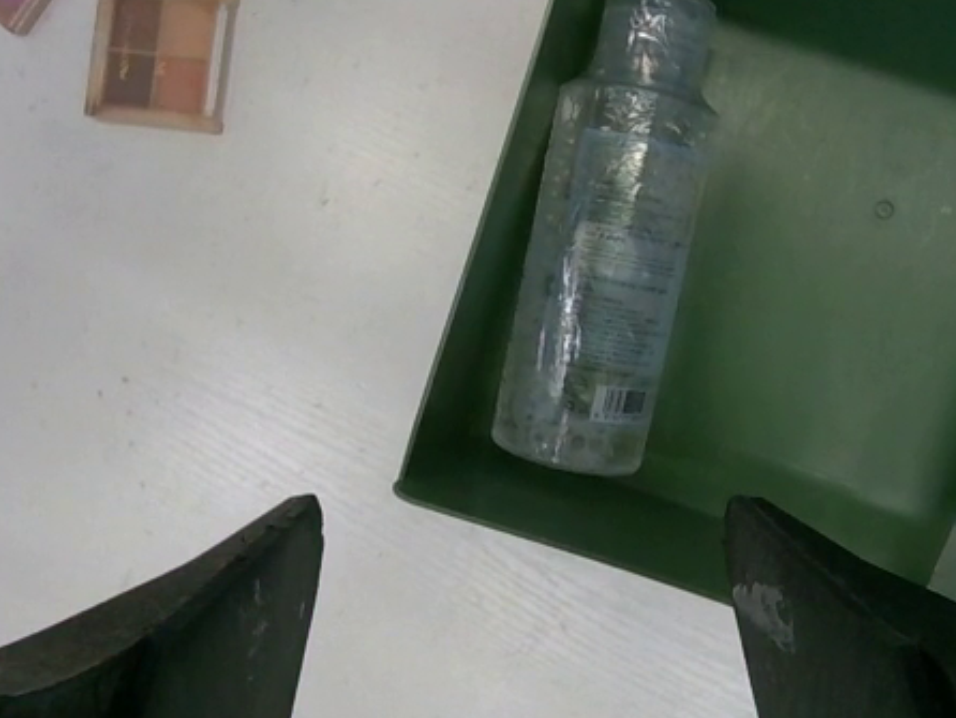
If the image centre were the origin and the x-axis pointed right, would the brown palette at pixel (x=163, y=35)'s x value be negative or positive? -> Negative
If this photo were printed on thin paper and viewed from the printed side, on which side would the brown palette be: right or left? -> Left
